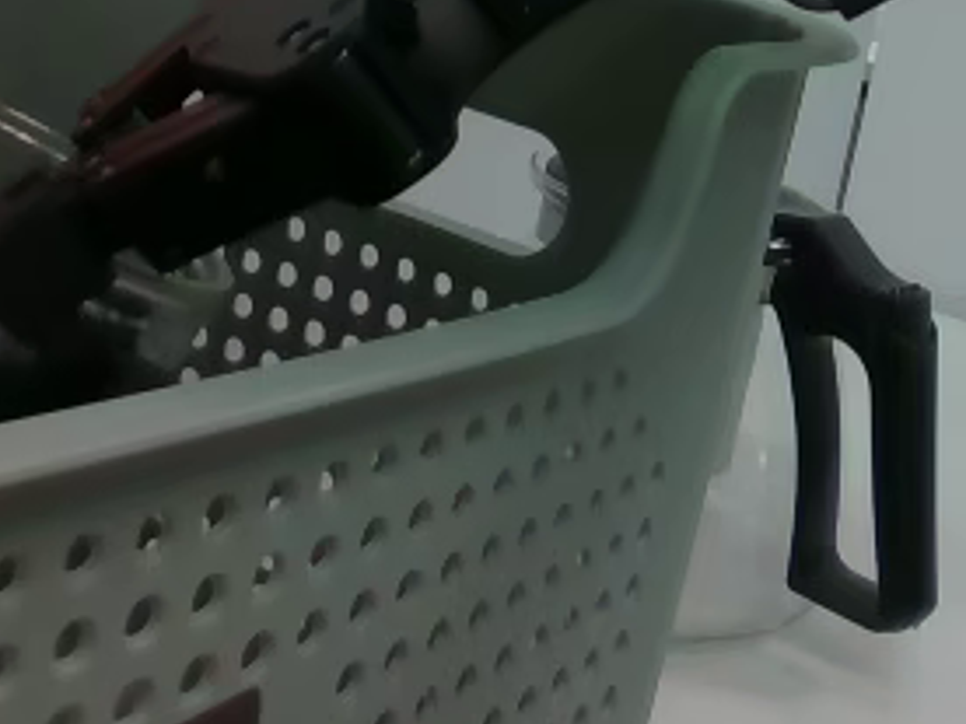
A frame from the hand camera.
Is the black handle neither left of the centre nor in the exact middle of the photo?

Yes

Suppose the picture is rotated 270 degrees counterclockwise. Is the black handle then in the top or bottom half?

Bottom

